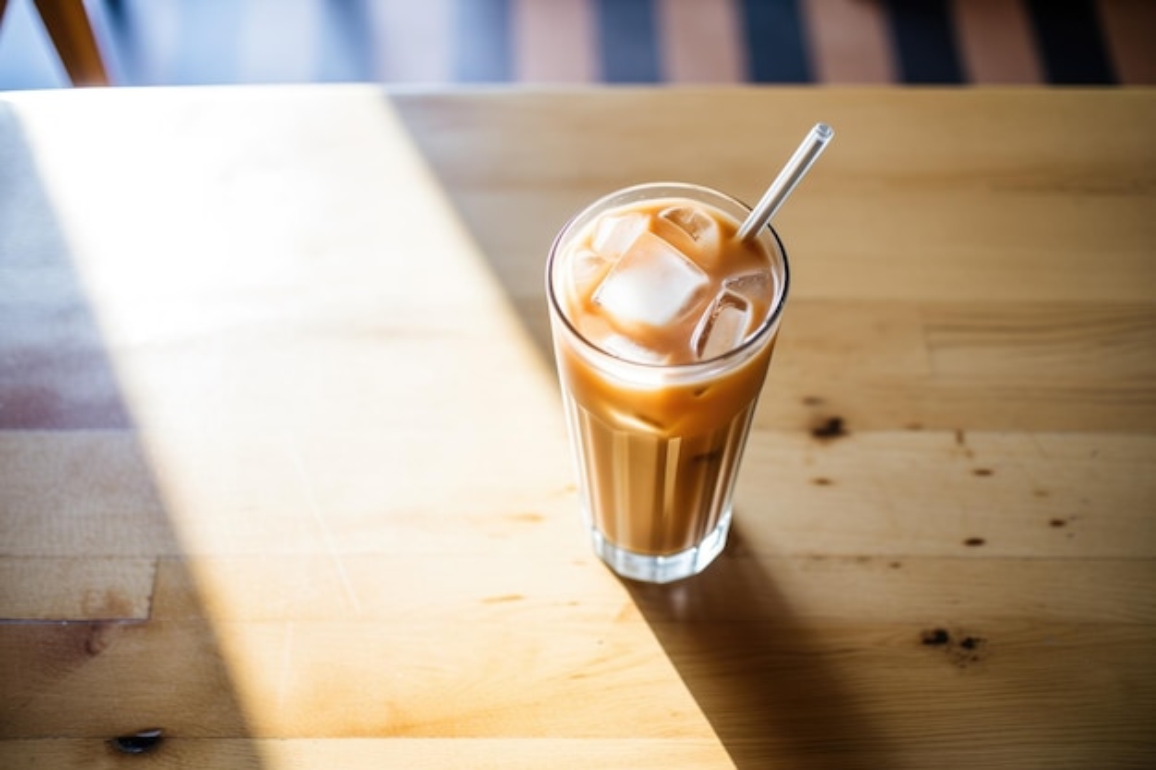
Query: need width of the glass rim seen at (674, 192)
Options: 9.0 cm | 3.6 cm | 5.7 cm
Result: 9.0 cm
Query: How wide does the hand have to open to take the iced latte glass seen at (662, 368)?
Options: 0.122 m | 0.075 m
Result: 0.075 m
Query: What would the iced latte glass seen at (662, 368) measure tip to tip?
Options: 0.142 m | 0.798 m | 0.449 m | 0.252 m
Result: 0.142 m
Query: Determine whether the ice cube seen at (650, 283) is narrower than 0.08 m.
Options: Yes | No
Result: Yes
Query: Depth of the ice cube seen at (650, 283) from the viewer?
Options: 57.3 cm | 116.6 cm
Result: 57.3 cm
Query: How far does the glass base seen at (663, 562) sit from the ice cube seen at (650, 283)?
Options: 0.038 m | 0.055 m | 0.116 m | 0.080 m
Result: 0.116 m
